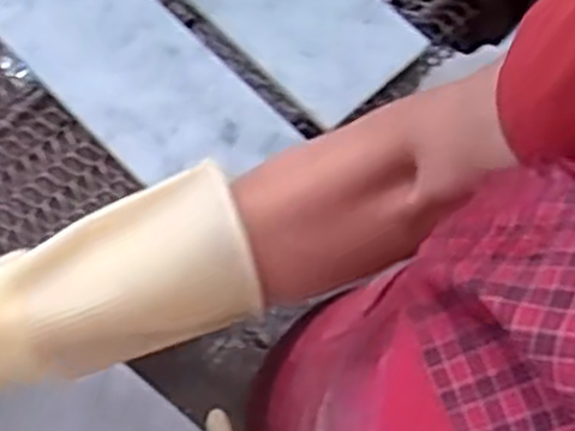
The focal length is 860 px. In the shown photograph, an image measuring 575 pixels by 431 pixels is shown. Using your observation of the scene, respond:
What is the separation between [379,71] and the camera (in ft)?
2.112

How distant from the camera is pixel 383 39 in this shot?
654 mm

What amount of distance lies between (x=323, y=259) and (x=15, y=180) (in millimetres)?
265

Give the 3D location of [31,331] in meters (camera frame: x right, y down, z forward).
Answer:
(-0.120, 0.055, 0.393)

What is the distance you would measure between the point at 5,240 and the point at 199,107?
0.164 meters

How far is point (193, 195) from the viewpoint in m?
0.391

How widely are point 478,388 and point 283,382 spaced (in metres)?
0.378

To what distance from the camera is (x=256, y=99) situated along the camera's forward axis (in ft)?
2.032

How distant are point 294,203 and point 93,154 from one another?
23.5 centimetres

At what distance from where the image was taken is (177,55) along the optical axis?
619 mm

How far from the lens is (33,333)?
39.4 centimetres

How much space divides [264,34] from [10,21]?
0.186m

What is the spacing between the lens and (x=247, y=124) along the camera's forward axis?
1.982 ft

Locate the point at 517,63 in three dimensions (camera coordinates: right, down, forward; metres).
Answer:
(0.079, -0.054, 0.333)

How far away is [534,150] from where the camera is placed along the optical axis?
0.322 metres

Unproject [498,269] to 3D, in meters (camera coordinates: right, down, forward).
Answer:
(0.062, 0.017, 0.284)

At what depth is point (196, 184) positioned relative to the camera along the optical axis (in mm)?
393
